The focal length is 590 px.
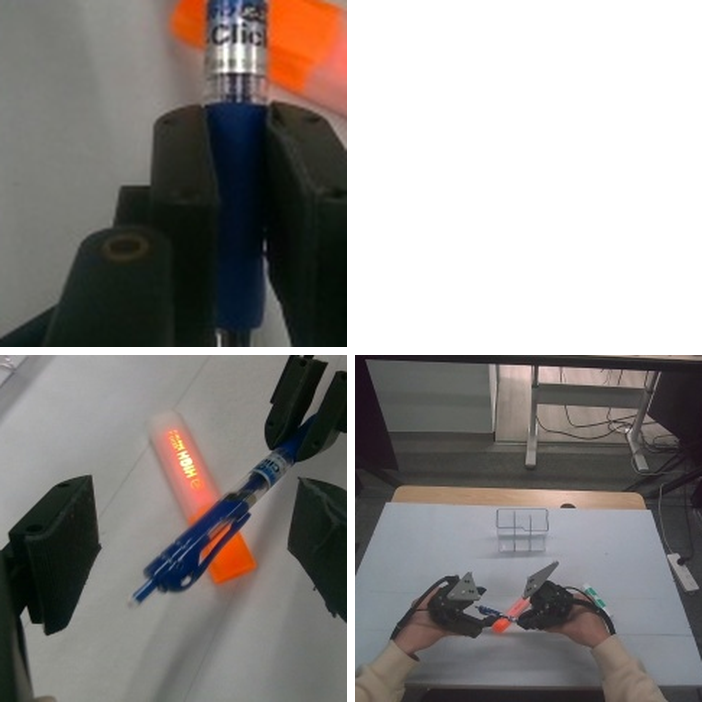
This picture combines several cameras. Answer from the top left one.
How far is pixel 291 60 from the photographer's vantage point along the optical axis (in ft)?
0.465

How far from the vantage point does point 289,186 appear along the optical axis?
0.078 metres

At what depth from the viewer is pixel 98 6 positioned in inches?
6.65

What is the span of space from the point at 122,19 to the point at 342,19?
63 millimetres

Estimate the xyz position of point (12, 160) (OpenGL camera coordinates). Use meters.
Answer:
(-0.045, 0.004, -0.164)

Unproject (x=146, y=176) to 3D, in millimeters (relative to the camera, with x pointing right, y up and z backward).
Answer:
(-7, 0, -156)

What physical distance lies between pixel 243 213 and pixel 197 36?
7.6 cm

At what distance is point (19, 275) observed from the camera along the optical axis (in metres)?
0.157

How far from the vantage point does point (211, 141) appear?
91mm

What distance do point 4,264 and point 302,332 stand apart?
0.104 m

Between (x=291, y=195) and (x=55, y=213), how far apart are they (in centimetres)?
9.5

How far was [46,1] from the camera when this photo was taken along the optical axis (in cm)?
17.2

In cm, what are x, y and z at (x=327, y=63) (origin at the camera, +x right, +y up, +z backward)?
(3.7, 2.7, -14.0)

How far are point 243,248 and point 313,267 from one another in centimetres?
2.0

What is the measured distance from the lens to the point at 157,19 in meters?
0.165

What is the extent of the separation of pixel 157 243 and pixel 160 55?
0.103m

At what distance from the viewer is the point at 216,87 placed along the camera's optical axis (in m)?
0.091

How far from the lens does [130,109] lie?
161 millimetres
